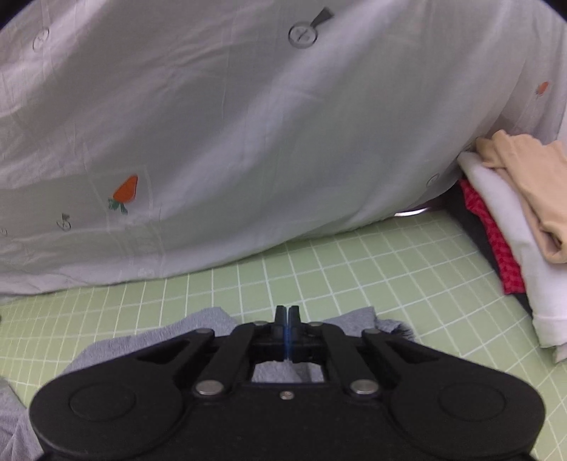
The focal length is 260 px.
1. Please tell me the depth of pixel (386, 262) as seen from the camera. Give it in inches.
13.8
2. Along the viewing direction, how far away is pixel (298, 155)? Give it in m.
0.279
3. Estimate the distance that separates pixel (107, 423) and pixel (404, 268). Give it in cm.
36.2
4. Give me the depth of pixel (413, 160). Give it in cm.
30.7
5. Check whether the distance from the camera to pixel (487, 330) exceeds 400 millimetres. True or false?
False
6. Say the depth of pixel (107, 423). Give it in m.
0.035
